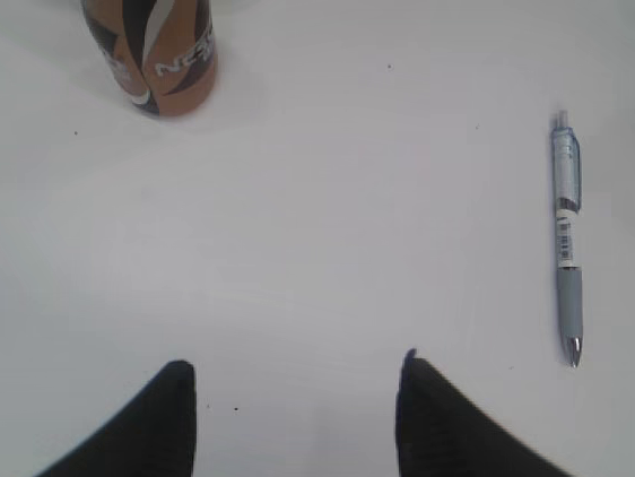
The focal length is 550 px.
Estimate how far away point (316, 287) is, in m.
0.316
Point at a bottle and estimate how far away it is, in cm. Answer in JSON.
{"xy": [156, 44], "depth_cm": 24.5}
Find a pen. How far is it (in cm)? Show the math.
Location: (565, 147)
Endpoints: (564, 111), (574, 366)
Size in pixels = √((574 − 564)² + (366 − 111)²) = 255 px
Physical size ≈ 15.1 cm
Depth = focal length × physical size ÷ size in pixels = 550 × 15.1 ÷ 255 = 32.6 cm
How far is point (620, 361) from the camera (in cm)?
32.2
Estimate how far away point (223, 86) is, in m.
0.330
